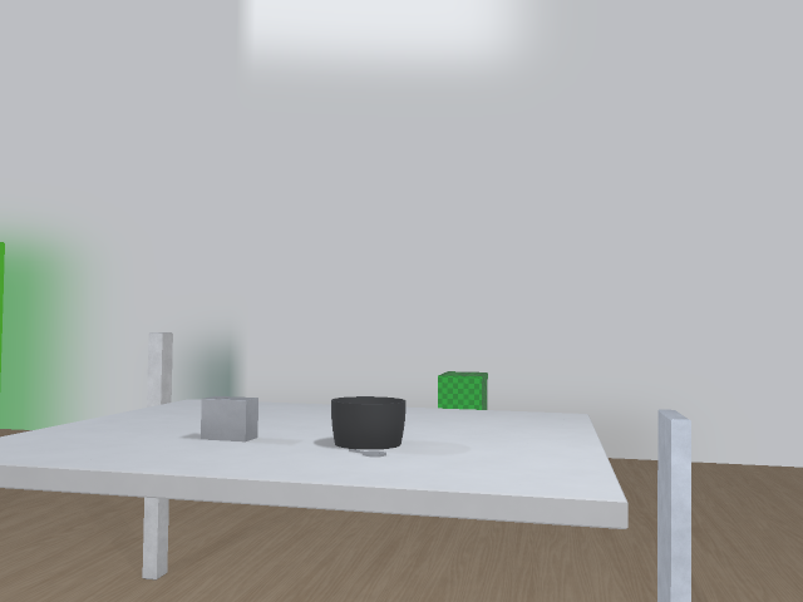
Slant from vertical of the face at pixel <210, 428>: 0 degrees
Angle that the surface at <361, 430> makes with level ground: 83 degrees
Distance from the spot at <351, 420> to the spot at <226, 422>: 0.202 metres
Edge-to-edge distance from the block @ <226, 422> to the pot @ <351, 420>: 0.123 metres
